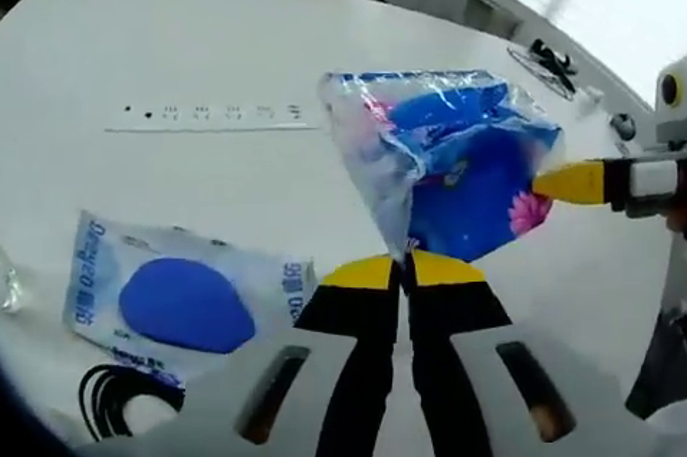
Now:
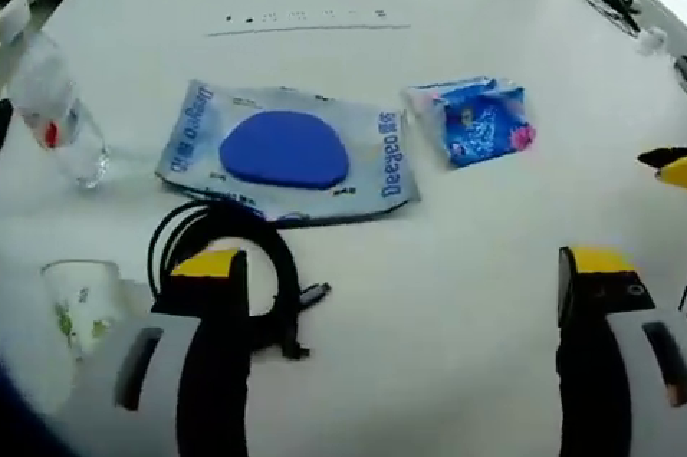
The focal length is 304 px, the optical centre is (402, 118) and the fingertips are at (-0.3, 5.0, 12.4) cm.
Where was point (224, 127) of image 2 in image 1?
[121, 273]
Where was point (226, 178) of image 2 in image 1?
[130, 337]
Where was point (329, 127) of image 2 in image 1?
[227, 280]
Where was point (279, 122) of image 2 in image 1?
[175, 272]
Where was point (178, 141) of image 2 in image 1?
[77, 289]
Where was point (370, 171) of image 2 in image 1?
[275, 338]
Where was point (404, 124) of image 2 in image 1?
[310, 279]
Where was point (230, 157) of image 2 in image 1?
[131, 312]
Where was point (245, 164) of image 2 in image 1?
[146, 322]
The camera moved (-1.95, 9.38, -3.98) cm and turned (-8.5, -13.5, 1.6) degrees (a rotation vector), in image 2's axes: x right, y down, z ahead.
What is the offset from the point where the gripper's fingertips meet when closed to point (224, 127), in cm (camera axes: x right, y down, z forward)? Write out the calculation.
Match in image 1: (121, 273)
Lens distortion: too large to triangulate
Depth: about 23.6 cm
Right of the camera: about -15.7 cm
Down from the camera: about 0.8 cm
Offset = (right, down, depth) - fingertips = (-15.7, 0.8, 23.6) - (-0.3, 5.0, 12.4) = (-15.4, -4.2, 11.2) cm
Is that point where the fingertips would close? no
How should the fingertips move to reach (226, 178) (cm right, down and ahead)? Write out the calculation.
Match in image 1: (130, 337)
Lens distortion: too large to triangulate
Depth: about 20.9 cm
Right of the camera: about -14.0 cm
Down from the camera: about 4.8 cm
Offset = (right, down, depth) - fingertips = (-14.0, 4.8, 20.9) - (-0.3, 5.0, 12.4) = (-13.7, -0.2, 8.5) cm
Is that point where the fingertips would close? no
